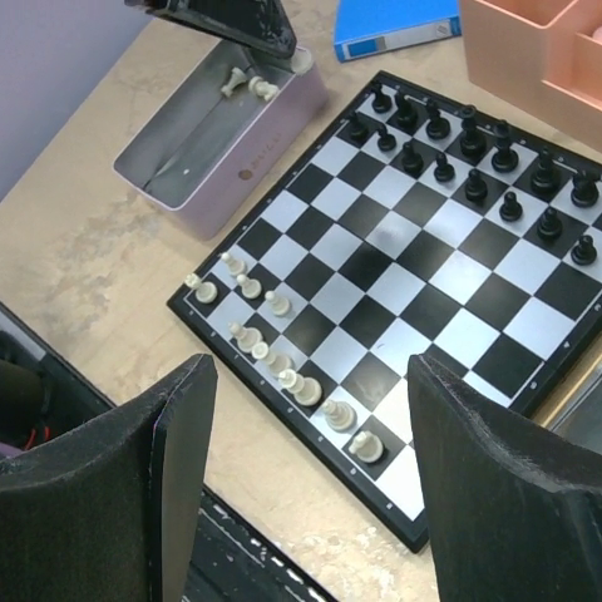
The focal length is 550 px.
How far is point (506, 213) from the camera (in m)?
0.382
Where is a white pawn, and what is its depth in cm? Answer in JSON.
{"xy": [304, 388], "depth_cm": 37.7}
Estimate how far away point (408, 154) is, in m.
0.420
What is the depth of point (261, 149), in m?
0.485
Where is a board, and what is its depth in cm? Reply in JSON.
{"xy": [406, 275], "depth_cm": 39.5}
